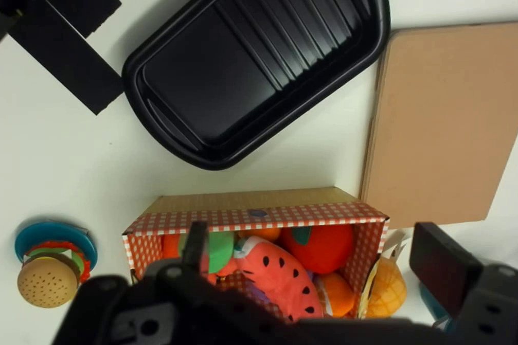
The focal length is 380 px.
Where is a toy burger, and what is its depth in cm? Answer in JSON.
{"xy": [48, 282], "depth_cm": 43.8}
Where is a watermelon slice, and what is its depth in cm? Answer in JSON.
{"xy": [283, 278], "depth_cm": 40.2}
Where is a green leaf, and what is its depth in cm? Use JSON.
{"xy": [301, 236], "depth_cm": 41.6}
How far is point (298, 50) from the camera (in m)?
0.39
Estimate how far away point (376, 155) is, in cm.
44.8
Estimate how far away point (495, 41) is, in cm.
39.4
